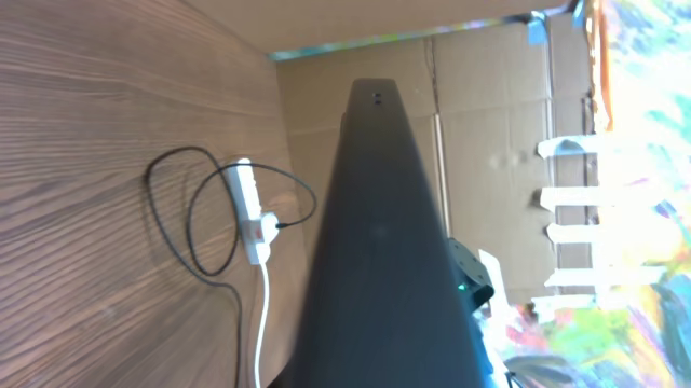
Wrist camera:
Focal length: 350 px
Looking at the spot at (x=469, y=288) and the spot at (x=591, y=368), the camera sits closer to the spot at (x=469, y=288).
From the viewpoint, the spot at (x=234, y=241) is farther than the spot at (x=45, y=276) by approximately three hundred forty-three millimetres.
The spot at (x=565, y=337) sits one thousand seventy-five millimetres from the camera.
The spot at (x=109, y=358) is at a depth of three hundred forty millimetres.
